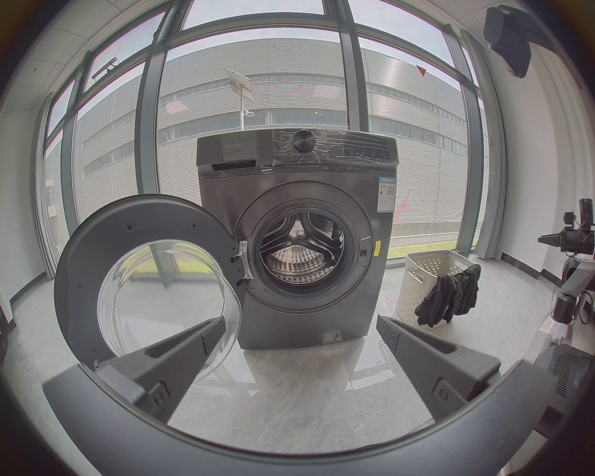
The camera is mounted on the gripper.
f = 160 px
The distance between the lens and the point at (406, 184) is 44.6 in.
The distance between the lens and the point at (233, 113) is 34.6 in.
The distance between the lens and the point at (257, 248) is 18.7 in.
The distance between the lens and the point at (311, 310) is 22.5 in.
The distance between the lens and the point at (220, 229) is 14.5 in.
